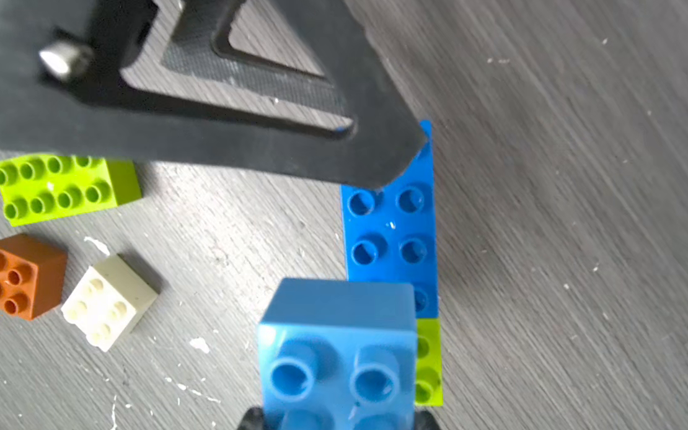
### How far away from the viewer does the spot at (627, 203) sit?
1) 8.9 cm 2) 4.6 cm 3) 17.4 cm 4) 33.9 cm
3

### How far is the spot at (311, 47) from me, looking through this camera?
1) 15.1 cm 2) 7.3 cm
2

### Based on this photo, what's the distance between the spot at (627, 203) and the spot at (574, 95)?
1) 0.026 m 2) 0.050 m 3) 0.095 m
2

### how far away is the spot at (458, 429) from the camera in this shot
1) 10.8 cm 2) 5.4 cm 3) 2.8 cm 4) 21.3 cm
4

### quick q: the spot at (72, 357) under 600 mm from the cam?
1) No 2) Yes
2

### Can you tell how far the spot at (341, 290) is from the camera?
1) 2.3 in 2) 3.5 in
2

